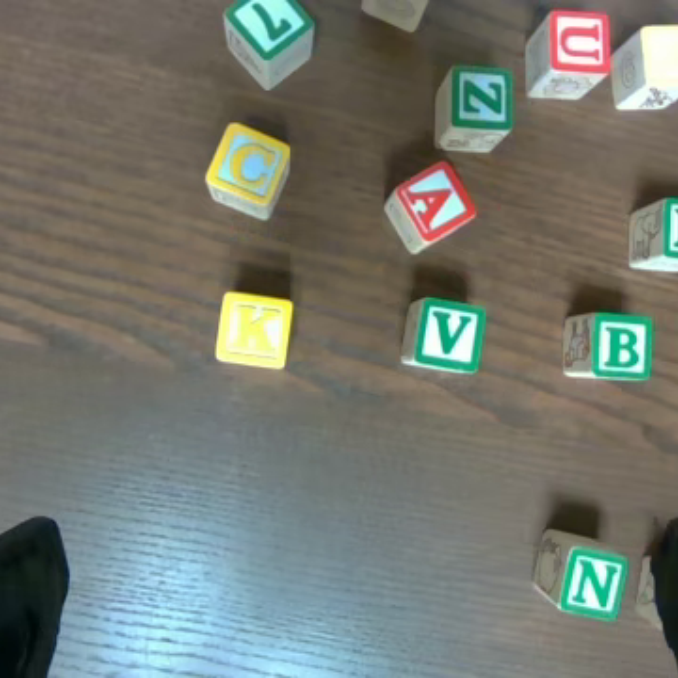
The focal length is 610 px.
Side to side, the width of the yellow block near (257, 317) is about 3.0 cm.
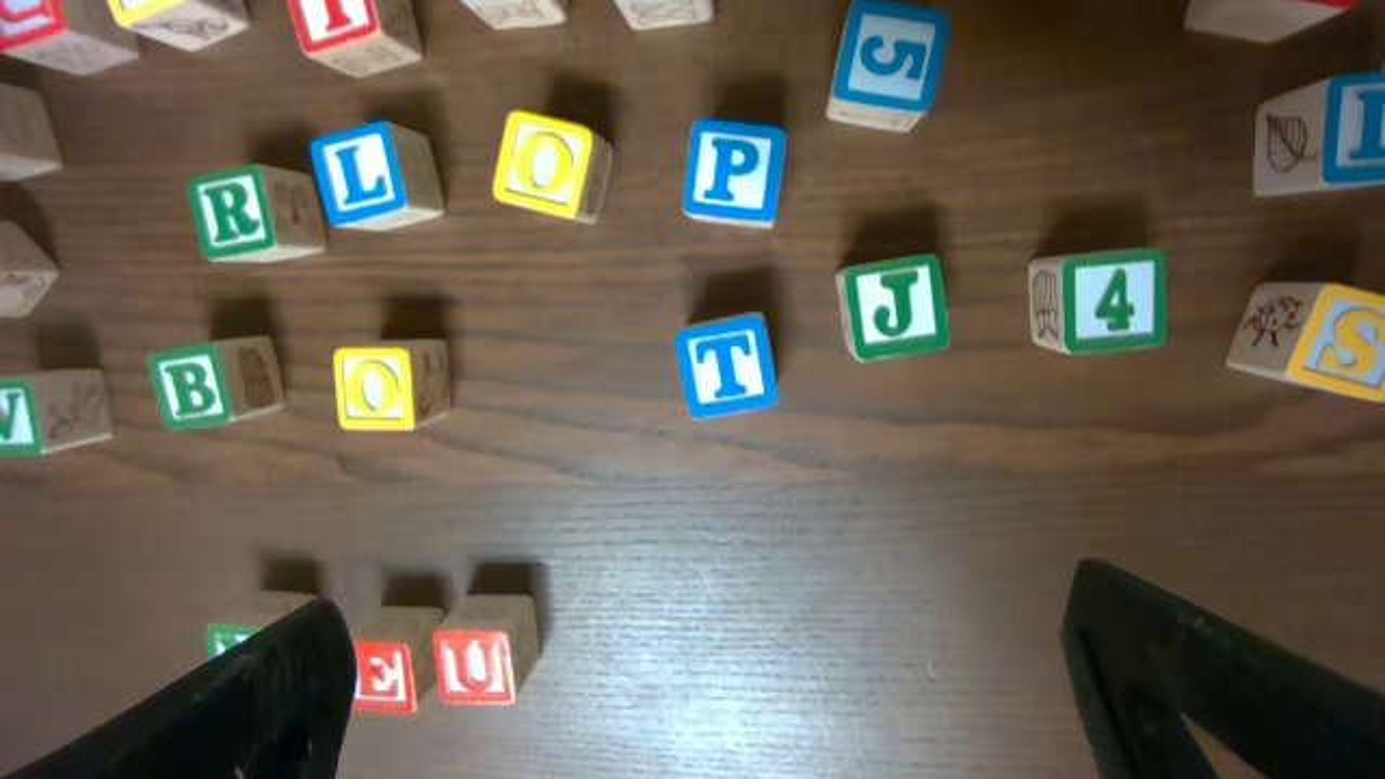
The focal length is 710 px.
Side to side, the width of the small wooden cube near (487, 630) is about 4.0 cm.
